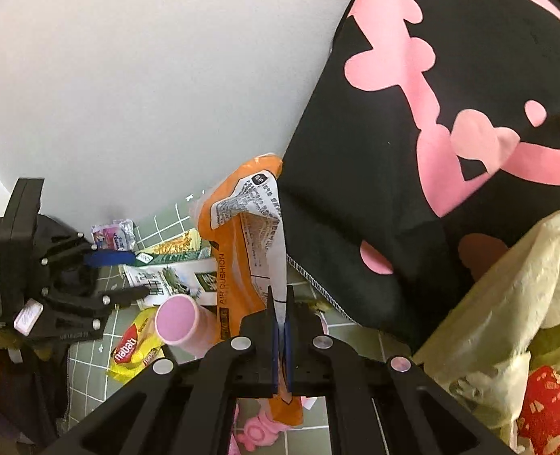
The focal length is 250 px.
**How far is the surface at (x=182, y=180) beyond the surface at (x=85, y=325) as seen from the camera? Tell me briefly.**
0.140 m behind.

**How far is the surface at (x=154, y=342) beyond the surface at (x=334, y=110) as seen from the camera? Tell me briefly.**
0.111 m behind.

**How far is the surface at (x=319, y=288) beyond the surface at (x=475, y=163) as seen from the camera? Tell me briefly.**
0.059 m behind.

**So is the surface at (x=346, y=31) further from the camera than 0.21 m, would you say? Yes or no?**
No.

